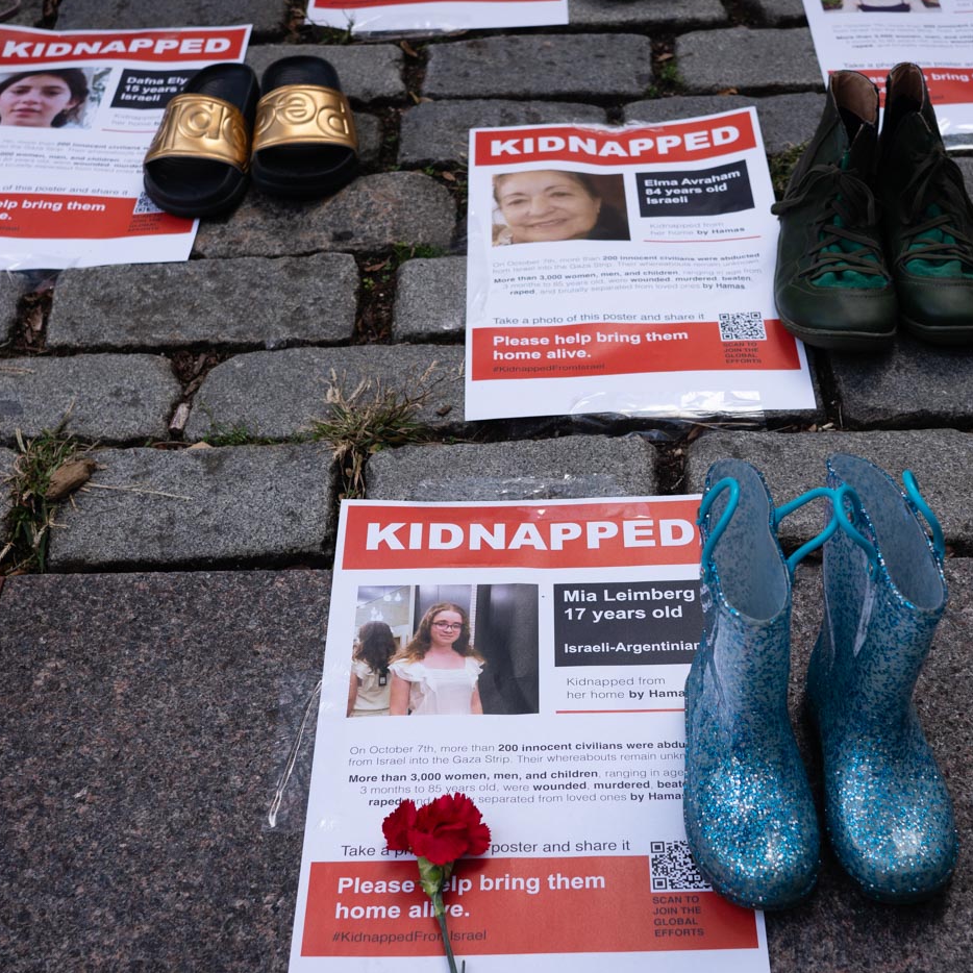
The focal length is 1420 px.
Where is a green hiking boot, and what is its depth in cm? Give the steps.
Location: (931, 226)
Edge pixels: (895, 66), (963, 343)
Size in pixels = sqrt((963 - 895)^2 + (343 - 66)^2) = 285 px
Physical size: about 23.3 cm
Distance from the camera = focal length * physical size / size in pixels = 1420 * 23.3 / 285 = 116.1 cm
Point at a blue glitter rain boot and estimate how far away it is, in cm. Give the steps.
Location: (879, 684)
Edge pixels: (871, 464), (889, 900)
Size in pixels = sqrt((889 - 871)^2 + (900 - 464)^2) = 436 px
Physical size: about 26.2 cm
Distance from the camera = focal length * physical size / size in pixels = 1420 * 26.2 / 436 = 85.3 cm
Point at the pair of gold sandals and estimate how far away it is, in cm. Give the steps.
Location: (252, 138)
Edge pixels: (146, 170), (346, 108)
Size in pixels = sqrt((346 - 146)^2 + (170 - 108)^2) = 209 px
Physical size: about 19.3 cm
Distance from the camera = focal length * physical size / size in pixels = 1420 * 19.3 / 209 = 131.1 cm
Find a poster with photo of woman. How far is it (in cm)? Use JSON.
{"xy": [56, 151], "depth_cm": 135.6}
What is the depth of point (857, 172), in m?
1.167
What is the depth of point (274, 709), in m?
0.970
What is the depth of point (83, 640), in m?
1.008
